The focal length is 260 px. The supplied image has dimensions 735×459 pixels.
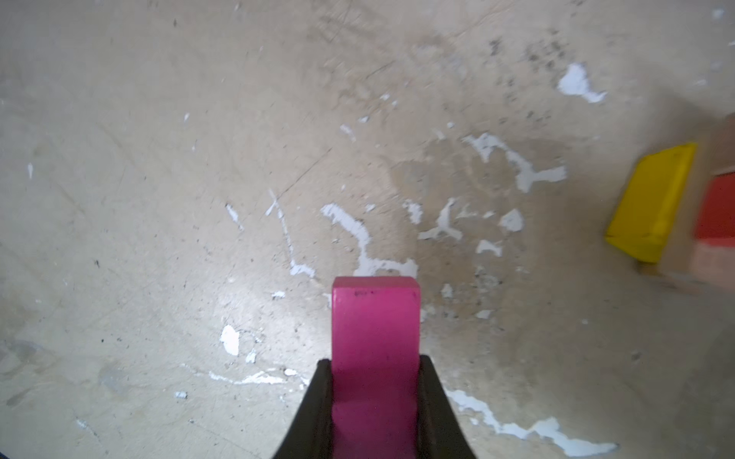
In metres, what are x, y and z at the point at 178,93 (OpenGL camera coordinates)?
(-0.123, 0.083, -0.169)

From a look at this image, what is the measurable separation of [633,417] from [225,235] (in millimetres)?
277

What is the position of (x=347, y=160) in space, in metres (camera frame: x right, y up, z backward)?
(-0.012, 0.041, -0.167)

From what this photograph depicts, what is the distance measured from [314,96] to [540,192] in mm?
159

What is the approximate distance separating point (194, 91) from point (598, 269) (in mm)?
283

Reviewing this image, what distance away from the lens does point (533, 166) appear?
0.553 ft

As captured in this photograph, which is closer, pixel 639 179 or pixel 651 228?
pixel 651 228

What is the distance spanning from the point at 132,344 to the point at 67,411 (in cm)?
5.3

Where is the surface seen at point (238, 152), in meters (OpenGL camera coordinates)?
(-0.083, 0.046, -0.167)

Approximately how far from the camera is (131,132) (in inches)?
6.56

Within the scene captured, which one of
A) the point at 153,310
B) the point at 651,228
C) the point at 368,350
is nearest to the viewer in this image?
the point at 368,350

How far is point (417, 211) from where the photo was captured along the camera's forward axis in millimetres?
166

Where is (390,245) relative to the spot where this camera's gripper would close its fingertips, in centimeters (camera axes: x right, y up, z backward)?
(1.6, 4.0, -7.0)

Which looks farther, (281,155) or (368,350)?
(281,155)

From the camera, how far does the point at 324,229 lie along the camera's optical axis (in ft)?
0.541

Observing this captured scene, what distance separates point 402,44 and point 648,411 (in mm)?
269

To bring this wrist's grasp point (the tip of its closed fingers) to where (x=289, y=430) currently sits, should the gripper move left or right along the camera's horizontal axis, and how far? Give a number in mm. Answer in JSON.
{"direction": "left", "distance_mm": 18}

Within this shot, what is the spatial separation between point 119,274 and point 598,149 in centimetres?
31.7

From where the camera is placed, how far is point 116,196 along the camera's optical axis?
0.539 ft

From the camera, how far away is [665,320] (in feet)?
0.539

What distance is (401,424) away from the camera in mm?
75

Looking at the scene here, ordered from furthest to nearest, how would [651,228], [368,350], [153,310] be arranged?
[153,310] > [651,228] > [368,350]

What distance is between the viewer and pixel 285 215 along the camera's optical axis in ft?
0.541

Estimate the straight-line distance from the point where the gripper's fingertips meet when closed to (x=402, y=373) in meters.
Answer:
0.023

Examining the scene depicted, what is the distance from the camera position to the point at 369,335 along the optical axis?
0.248 ft

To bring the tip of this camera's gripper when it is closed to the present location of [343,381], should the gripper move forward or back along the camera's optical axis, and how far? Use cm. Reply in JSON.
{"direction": "back", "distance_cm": 1.8}
